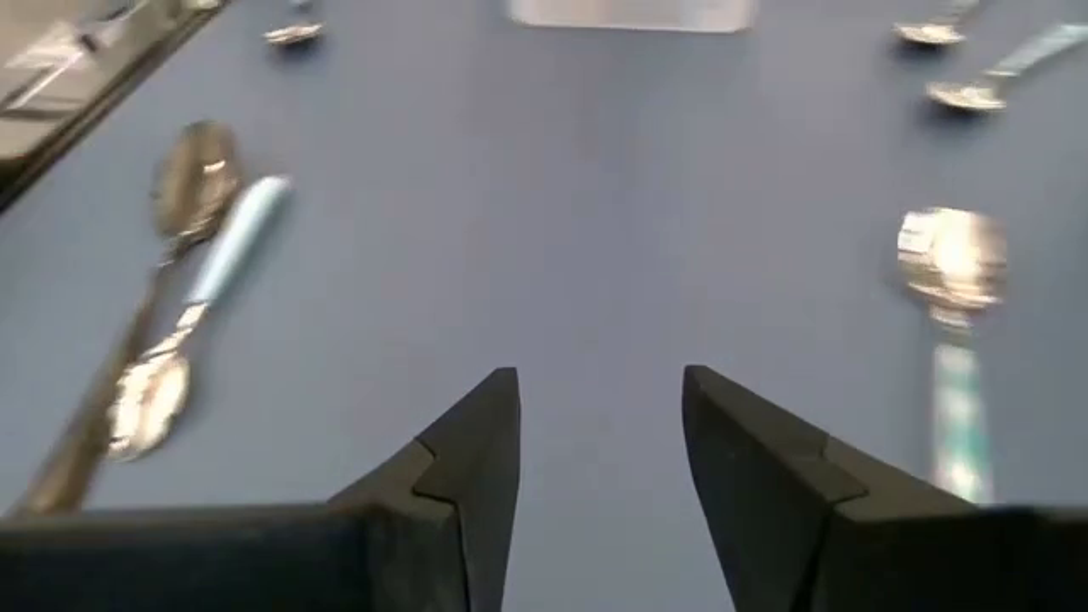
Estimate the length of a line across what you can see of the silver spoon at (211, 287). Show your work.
Actual size ≈ 15.8 cm
Opposite edges: (114, 458), (275, 176)
Size in pixels = √((275 − 114)² + (458 − 176)²) = 325 px
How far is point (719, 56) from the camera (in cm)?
39.0
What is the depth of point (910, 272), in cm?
25.8
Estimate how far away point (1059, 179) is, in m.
0.299
